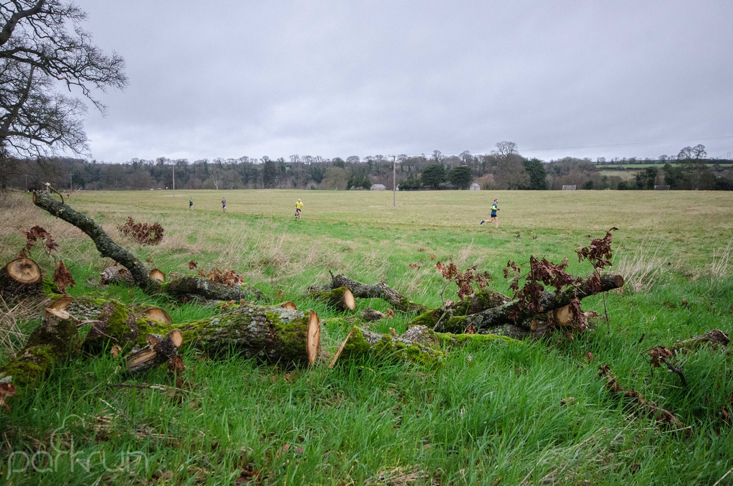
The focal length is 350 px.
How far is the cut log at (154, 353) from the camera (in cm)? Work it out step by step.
Endpoints: (126, 360), (183, 337)
Actual span ≈ 40.6 cm
Span in pixels = sqrt((183 - 126)^2 + (360 - 337)^2) = 61 px
Distance from the camera = focal length * actual span / span in pixels = 350 * 40.6 / 61 = 233.0 cm
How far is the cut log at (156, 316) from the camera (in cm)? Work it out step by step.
Endpoints: (144, 312), (172, 322)
Actual span ≈ 29.0 cm
Span in pixels = sqrt((172 - 144)^2 + (322 - 312)^2) = 30 px
Distance from the camera = focal length * actual span / span in pixels = 350 * 29.0 / 30 = 338.3 cm
